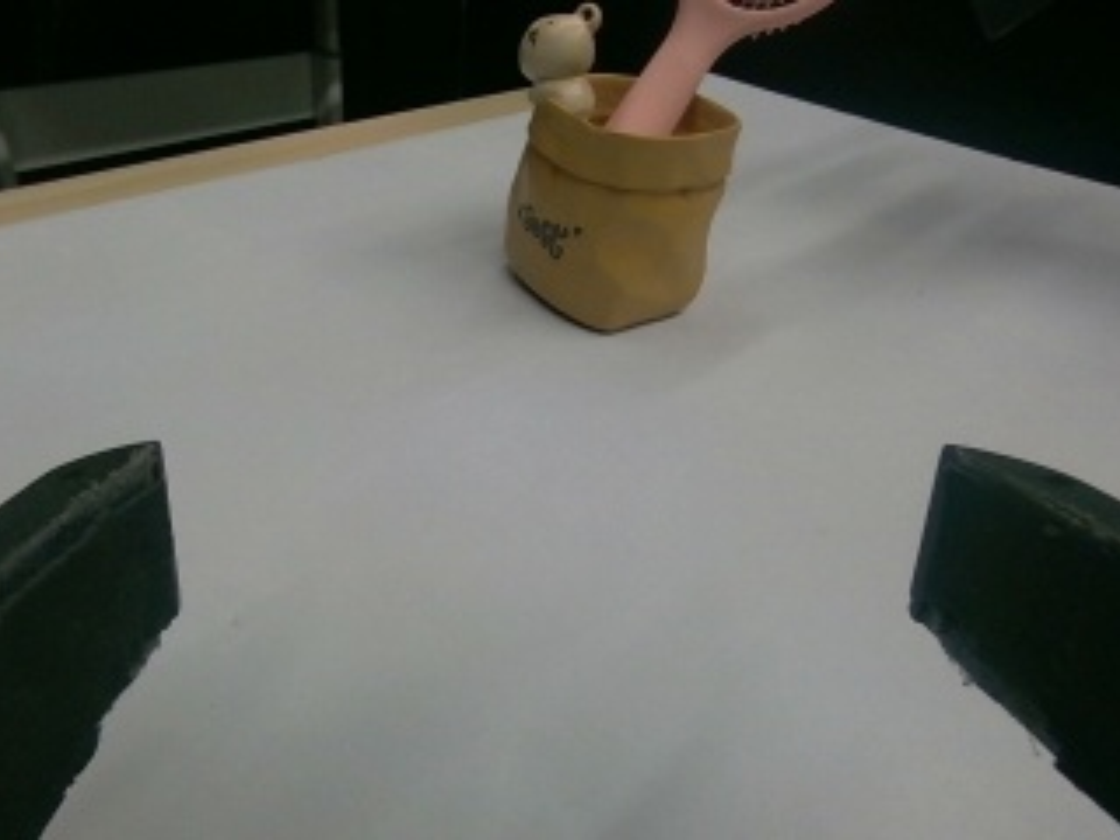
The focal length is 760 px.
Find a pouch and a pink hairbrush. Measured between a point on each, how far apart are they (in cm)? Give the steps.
Pouch: at (617, 194), depth ~ 26.2 cm
Pink hairbrush: at (680, 61), depth ~ 27.7 cm
Gap in the image plane ~ 6.0 cm
Depth gap = 27.7 - 26.2 = 1.5 cm
Distance = sqrt(gap in the image plane**2 + depth gap**2) = sqrt(6.0**2 + 1.5**2) = 6.2 cm
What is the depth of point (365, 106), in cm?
192.4
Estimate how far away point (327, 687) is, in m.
0.172
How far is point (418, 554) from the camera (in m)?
0.204
